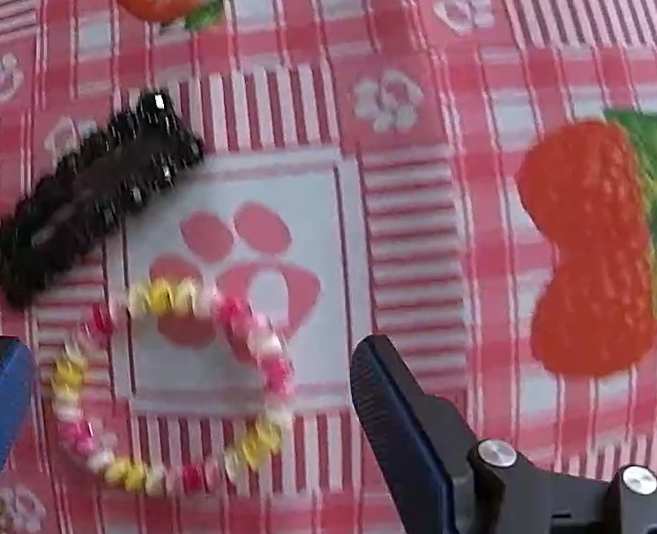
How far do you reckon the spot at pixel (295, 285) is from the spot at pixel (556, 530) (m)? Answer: 0.096
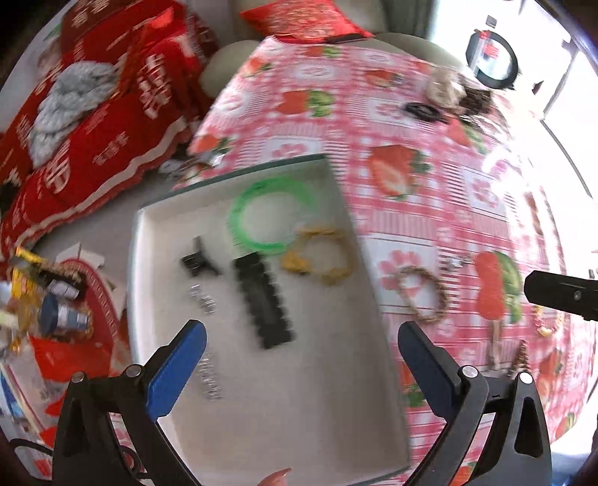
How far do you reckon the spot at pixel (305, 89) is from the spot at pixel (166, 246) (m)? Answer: 0.309
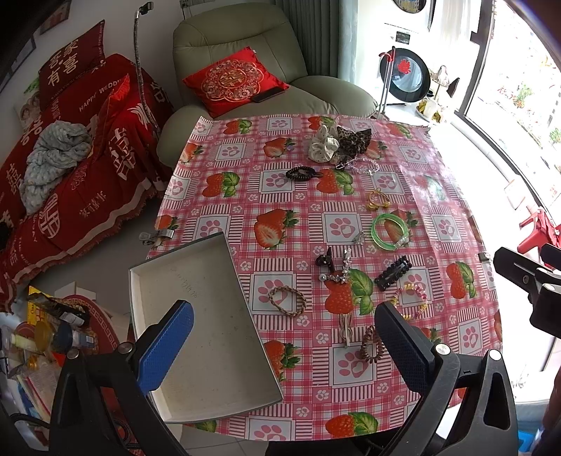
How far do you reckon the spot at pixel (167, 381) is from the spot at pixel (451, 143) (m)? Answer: 2.421
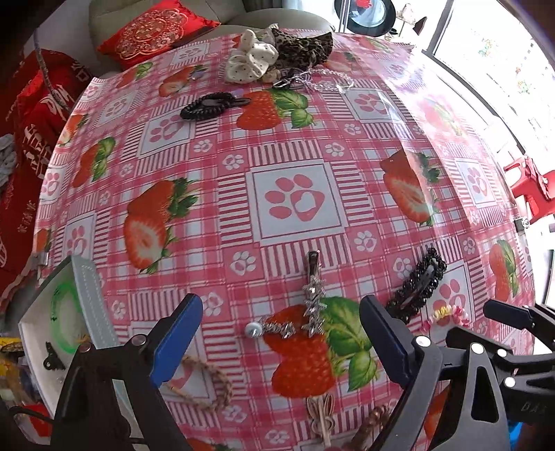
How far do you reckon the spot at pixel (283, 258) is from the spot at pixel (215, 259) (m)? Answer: 0.053
